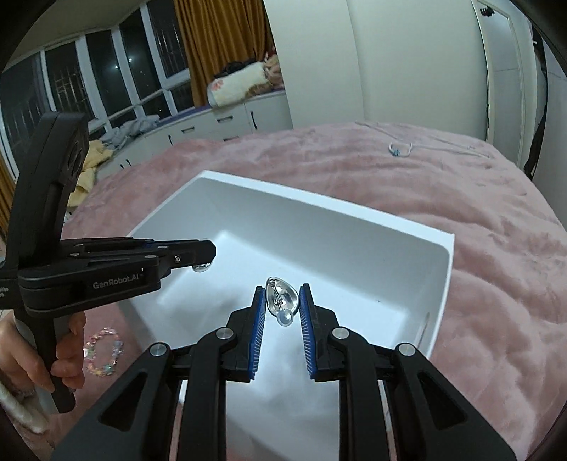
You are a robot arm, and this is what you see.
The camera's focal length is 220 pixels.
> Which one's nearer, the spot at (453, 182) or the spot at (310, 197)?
the spot at (310, 197)
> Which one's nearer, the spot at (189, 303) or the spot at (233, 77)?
the spot at (189, 303)
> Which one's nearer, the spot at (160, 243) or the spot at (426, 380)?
the spot at (426, 380)
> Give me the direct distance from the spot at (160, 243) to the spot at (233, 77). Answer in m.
1.484 m
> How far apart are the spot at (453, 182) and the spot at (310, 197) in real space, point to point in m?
0.296 m
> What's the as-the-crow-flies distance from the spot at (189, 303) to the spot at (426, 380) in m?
0.259 m
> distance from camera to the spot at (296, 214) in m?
0.196 m
